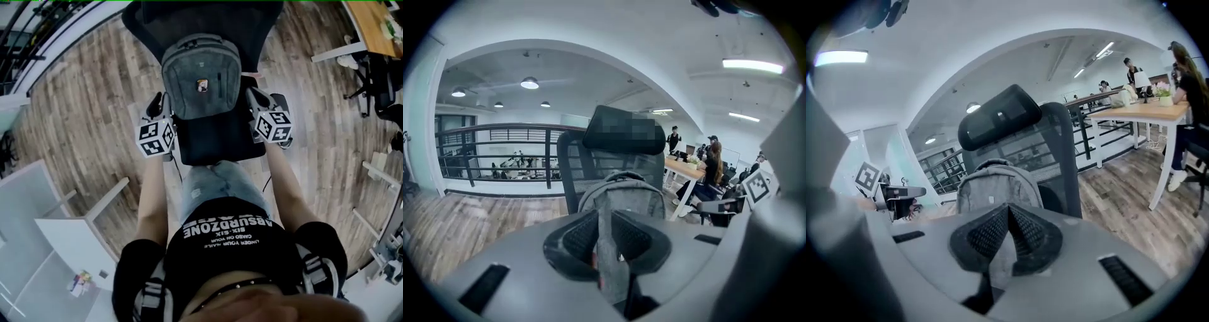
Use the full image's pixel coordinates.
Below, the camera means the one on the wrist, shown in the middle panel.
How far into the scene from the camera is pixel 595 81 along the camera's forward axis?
356.9 cm

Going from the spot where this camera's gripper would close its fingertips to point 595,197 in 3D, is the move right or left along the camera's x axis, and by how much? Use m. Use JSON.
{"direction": "left", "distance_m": 0.028}

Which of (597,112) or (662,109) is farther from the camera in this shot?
(662,109)

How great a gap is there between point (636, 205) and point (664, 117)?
6638mm

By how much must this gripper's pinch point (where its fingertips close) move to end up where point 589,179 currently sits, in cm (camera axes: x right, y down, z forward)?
(-5.9, 0.9, 21.9)

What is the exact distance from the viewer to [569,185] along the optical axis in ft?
0.986

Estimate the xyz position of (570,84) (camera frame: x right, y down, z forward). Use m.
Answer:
(-1.599, -3.767, 3.669)

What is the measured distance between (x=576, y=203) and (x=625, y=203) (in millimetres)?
162

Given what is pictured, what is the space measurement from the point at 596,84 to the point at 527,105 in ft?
14.867

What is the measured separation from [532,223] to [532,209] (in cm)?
22.5

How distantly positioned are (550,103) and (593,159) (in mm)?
6646

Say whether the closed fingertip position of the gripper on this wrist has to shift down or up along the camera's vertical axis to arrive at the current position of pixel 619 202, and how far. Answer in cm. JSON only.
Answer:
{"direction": "down", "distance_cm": 5.8}

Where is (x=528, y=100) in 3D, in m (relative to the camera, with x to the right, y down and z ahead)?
(-4.395, -3.609, 4.078)

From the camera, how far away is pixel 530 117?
191.94 inches

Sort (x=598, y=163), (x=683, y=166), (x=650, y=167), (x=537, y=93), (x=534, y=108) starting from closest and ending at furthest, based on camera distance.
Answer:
(x=598, y=163)
(x=650, y=167)
(x=683, y=166)
(x=537, y=93)
(x=534, y=108)

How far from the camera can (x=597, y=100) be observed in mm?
5342

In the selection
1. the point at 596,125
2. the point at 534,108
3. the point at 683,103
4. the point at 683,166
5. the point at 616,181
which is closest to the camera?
the point at 616,181

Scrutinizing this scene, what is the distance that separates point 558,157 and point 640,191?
29.0 cm

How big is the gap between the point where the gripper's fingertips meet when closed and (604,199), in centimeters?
13.5

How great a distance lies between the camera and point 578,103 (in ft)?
17.421

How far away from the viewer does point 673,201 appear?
1.765 meters

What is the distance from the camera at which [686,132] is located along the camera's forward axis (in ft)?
14.049

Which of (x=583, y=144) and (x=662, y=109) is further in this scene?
(x=662, y=109)

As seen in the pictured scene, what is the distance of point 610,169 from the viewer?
0.369m

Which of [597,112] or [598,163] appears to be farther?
[598,163]

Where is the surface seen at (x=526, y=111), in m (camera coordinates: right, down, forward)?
(-4.953, -3.281, 4.650)

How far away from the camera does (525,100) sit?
398.5 cm
